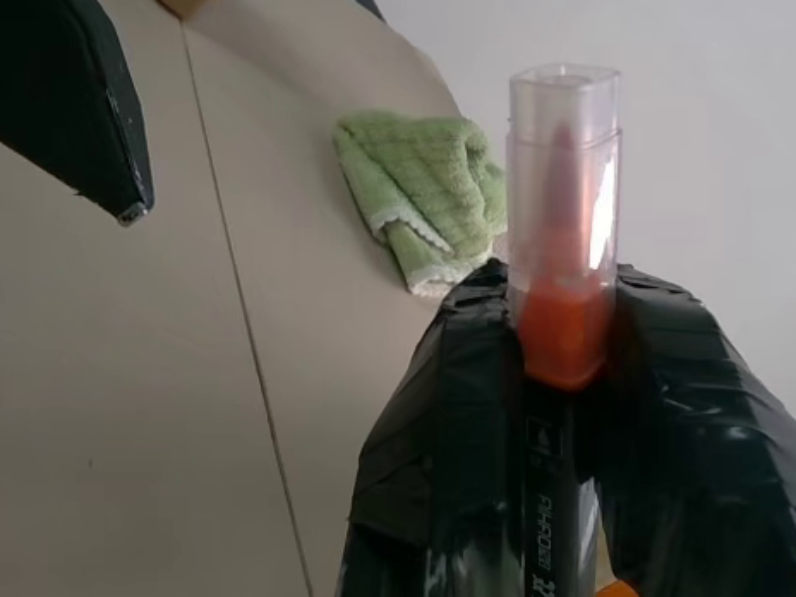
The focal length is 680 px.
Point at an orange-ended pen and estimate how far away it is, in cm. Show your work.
Location: (565, 132)
Endpoints: (555, 386), (567, 65)
Size in the image = √((567 − 555)² + (386 − 65)²) = 321 px
Physical size ≈ 3.5 cm
Depth = focal length × physical size ÷ size in the image = 680 × 3.5 ÷ 321 = 7.4 cm
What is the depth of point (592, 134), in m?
0.07
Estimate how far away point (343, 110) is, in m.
0.52
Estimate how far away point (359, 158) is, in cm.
43.0
